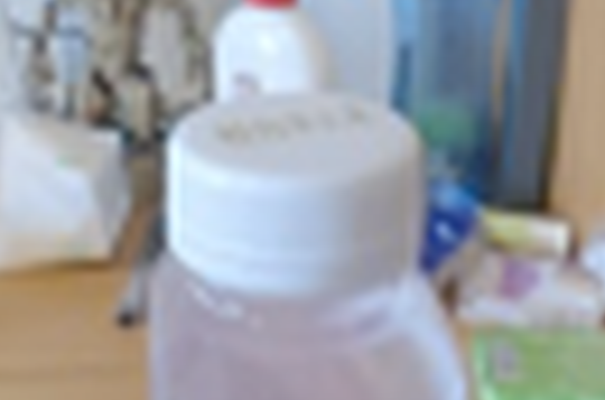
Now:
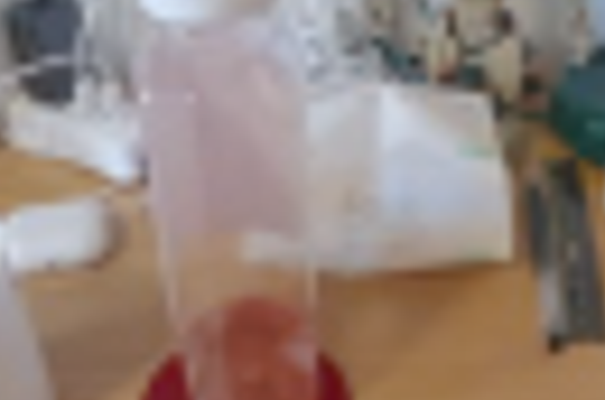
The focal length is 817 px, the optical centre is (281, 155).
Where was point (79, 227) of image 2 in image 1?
out of view
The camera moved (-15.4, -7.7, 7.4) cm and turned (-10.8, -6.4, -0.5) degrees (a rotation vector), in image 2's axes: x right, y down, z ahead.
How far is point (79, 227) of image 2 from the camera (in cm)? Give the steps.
In image 1: out of view, so can't triangulate
Depth by eye: about 40.6 cm
